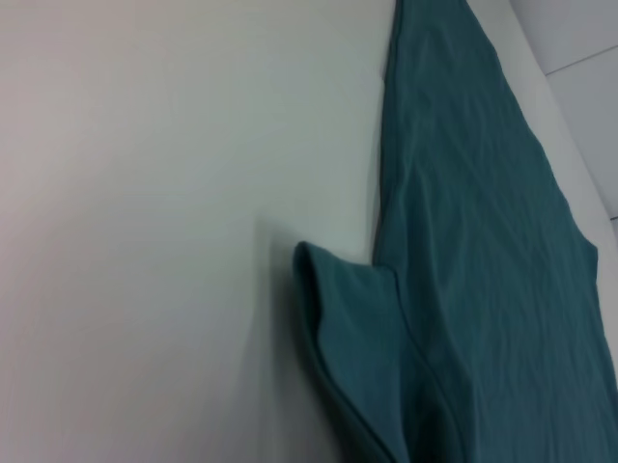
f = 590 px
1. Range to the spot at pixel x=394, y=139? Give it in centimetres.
Roughly 34.8 centimetres.
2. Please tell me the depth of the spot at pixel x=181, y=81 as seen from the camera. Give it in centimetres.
Roughly 20.4 centimetres.
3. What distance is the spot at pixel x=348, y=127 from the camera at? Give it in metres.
Roughly 0.305 metres.
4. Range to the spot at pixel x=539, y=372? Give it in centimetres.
Roughly 45.4 centimetres.
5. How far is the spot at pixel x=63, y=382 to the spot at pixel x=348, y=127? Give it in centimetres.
Roughly 20.6 centimetres.
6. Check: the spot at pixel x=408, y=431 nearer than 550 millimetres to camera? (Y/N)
Y.
